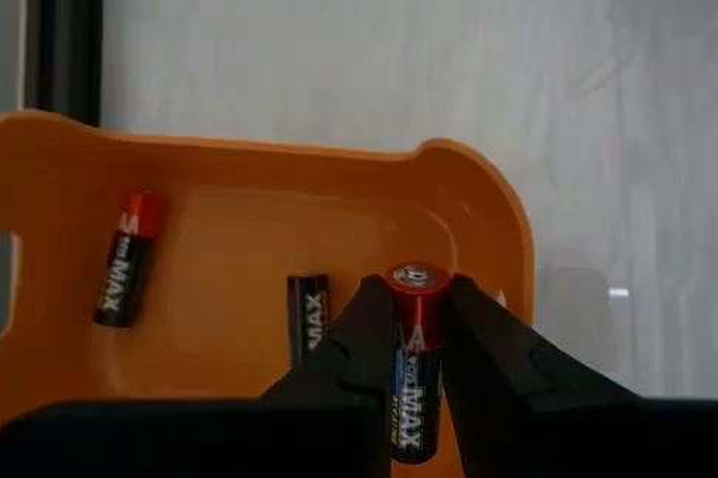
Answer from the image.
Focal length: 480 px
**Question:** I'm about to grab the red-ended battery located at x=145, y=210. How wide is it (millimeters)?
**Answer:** Something like 13 mm.

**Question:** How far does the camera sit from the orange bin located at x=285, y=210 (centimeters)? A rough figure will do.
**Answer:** The camera is 17 cm from the orange bin located at x=285, y=210.

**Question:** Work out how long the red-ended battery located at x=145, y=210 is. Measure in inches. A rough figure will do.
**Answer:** Roughly 2 in.

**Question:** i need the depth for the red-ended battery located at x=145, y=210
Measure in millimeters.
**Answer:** It's 165 mm away.

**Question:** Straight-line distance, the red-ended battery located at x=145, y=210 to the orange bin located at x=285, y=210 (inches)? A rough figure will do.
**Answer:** About 2 in apart.

